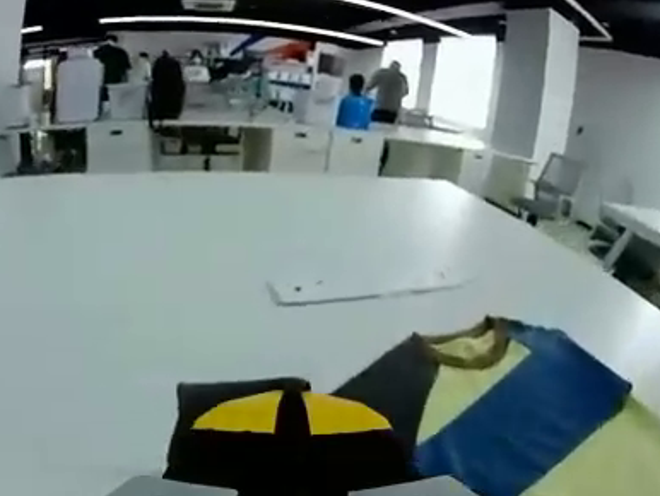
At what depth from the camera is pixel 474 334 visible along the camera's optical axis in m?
0.406

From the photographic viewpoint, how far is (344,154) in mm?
2468

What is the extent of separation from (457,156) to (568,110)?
218.7cm

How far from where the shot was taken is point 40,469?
0.157 metres

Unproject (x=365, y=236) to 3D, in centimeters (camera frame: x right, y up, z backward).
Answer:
(6.3, 2.0, -64.9)

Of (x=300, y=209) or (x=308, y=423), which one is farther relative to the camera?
(x=300, y=209)

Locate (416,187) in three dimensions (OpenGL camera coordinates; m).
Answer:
(0.264, 0.182, -1.072)

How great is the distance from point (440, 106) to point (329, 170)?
3.938m

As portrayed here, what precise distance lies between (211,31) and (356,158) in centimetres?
485.0

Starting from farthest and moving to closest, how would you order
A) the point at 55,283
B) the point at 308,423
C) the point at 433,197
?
the point at 433,197 > the point at 55,283 > the point at 308,423

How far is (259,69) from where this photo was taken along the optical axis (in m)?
5.366

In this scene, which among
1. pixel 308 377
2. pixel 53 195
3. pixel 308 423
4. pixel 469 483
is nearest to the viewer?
pixel 308 423

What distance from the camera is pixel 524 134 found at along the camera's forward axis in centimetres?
366.5

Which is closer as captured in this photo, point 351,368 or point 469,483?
point 469,483

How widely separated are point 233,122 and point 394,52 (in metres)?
5.135

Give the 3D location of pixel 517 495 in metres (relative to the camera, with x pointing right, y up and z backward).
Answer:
(0.150, -0.187, -0.203)

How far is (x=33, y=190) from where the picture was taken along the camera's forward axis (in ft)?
2.143

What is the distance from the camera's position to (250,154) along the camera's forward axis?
280.0 centimetres

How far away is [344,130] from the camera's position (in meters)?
2.408

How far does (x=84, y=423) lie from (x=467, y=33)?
6.236 m

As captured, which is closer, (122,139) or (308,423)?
(308,423)

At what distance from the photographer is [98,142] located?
1.797m

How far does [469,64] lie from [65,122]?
17.701 feet
